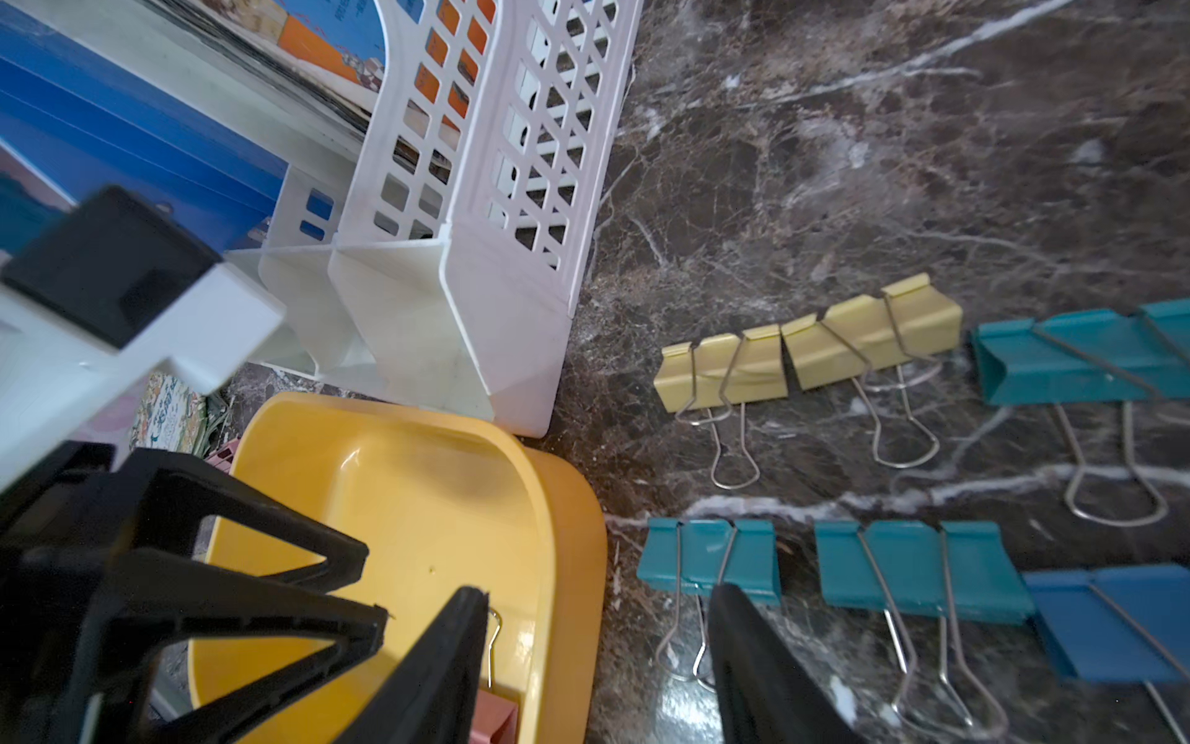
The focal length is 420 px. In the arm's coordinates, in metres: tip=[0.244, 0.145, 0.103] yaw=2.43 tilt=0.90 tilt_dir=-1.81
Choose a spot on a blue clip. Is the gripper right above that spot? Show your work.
Blue clip: at (750, 571)
Spot straight below the gripper: (689, 576)
Gap right in the image: about 0.021 m
Gap up in the image: about 0.003 m
Image right, in the arm's axes = (cos(yaw), sin(yaw)) = (cos(2.43), sin(2.43)) = (-0.757, 0.653)
Image up, in the arm's axes = (-sin(yaw), cos(yaw)) = (-0.653, -0.757)
Move = gap right * image right + gap up * image up = 0.021 * (-0.757, 0.653) + 0.003 * (-0.653, -0.757) = (-0.018, 0.011) m
New position = tip + move = (0.244, 0.145) + (-0.018, 0.011) = (0.226, 0.156) m
Length of the move = sqrt((-0.018)^2 + 0.011^2) = 0.021 m
Lined up (within 0.02 m)? 0.021 >= 0.02, so no
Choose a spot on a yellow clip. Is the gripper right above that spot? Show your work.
Yellow clip: at (927, 316)
Spot straight below the gripper: (689, 576)
Gap right in the image: about 0.085 m
Gap up in the image: about 0.079 m
Image right, in the arm's axes = (cos(yaw), sin(yaw)) = (cos(2.43), sin(2.43)) = (-0.757, 0.653)
Image up, in the arm's axes = (-sin(yaw), cos(yaw)) = (-0.653, -0.757)
Move = gap right * image right + gap up * image up = 0.085 * (-0.757, 0.653) + 0.079 * (-0.653, -0.757) = (-0.116, -0.004) m
New position = tip + move = (0.244, 0.145) + (-0.116, -0.004) = (0.128, 0.141) m
Length of the move = sqrt((-0.116)^2 + (-0.004)^2) = 0.116 m
Lined up (within 0.02 m)? 0.116 >= 0.02, so no
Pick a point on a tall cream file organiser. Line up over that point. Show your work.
Tall cream file organiser: at (357, 265)
Spot straight below the gripper: (689, 576)
Gap right in the image: about -0.139 m
Gap up in the image: about 0.129 m
Image right, in the arm's axes = (cos(yaw), sin(yaw)) = (cos(2.43), sin(2.43)) = (-0.757, 0.653)
Image up, in the arm's axes = (-sin(yaw), cos(yaw)) = (-0.653, -0.757)
Move = gap right * image right + gap up * image up = -0.139 * (-0.757, 0.653) + 0.129 * (-0.653, -0.757) = (0.021, -0.188) m
New position = tip + move = (0.244, 0.145) + (0.021, -0.188) = (0.265, -0.043) m
Length of the move = sqrt(0.021^2 + (-0.188)^2) = 0.189 m
Lined up before moving (within 0.02 m)? 0.189 >= 0.02, so no
